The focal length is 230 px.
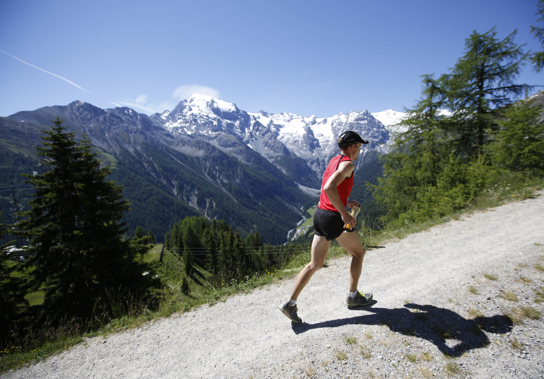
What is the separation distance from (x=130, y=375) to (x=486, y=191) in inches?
538

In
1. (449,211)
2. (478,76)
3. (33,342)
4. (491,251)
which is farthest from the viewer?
(478,76)

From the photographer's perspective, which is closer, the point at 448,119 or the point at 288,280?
the point at 288,280

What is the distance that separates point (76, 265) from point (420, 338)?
523 inches

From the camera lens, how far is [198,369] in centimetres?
328

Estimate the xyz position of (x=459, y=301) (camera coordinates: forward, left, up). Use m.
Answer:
(3.78, -3.11, -1.86)

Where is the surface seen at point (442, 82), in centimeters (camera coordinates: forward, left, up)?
(1459, -1092, 684)

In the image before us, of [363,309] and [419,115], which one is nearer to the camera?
[363,309]

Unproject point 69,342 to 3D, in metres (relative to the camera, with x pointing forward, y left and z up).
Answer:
(4.36, 3.87, -2.93)

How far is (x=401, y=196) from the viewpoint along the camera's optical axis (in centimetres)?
1642

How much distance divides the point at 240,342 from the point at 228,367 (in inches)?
21.4

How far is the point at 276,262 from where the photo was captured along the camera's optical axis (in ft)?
25.1

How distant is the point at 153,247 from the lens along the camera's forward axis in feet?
45.4

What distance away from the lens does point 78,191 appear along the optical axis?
1145 cm

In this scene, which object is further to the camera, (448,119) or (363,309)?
(448,119)

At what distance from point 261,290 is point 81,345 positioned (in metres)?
3.60

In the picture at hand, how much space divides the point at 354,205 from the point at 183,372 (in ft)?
12.4

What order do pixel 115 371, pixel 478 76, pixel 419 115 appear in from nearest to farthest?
pixel 115 371 → pixel 478 76 → pixel 419 115

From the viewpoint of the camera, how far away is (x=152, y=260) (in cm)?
1303

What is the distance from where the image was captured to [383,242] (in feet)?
25.7

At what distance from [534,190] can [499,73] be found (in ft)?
25.8

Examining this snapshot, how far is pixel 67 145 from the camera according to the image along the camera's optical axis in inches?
470

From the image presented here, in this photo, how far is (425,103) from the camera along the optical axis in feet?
49.6
